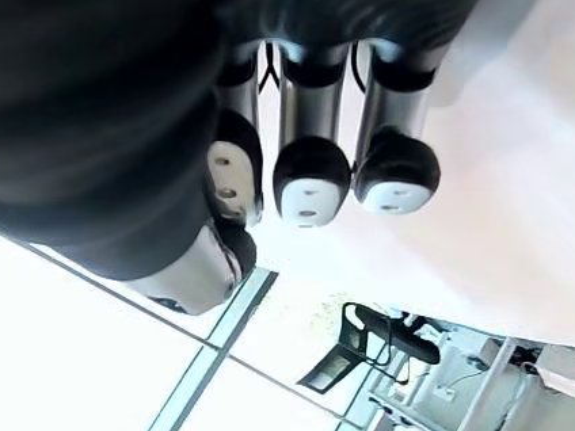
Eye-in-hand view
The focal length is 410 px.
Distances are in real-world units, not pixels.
As the crow flies, the spot at pixel (162, 247) to the spot at pixel (568, 105) is 10.8 cm.
In this image, the depth of the spot at pixel (162, 247) is roughly 7.4 cm.
Between the spot at pixel (572, 243) and the spot at pixel (507, 190), the distance is 2.8 cm.
From the spot at pixel (502, 91) to the spot at pixel (137, 201) it is 10.7 cm.
The spot at pixel (572, 243) is at a depth of 13.9 cm.
